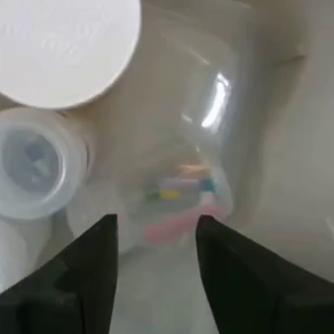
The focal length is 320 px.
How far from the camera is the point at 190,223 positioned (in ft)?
0.537

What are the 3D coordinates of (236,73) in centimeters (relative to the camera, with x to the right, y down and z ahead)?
(3.2, -4.4, 15.8)

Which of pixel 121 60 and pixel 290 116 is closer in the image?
pixel 121 60

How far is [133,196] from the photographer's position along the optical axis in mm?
158

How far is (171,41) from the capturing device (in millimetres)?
151

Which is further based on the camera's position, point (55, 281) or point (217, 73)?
point (217, 73)

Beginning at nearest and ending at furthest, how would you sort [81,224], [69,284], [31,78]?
[69,284] → [31,78] → [81,224]

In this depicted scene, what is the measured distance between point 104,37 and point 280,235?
0.134m

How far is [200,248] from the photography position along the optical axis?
0.335 ft

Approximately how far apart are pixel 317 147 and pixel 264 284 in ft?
0.400

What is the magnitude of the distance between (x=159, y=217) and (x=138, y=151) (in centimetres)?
3.5

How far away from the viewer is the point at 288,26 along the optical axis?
0.159 meters

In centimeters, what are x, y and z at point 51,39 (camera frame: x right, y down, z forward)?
(-3.1, -3.4, 8.3)

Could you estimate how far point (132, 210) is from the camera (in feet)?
0.520

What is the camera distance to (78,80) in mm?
84

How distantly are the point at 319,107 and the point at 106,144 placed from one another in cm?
10.6

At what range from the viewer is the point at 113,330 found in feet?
0.541
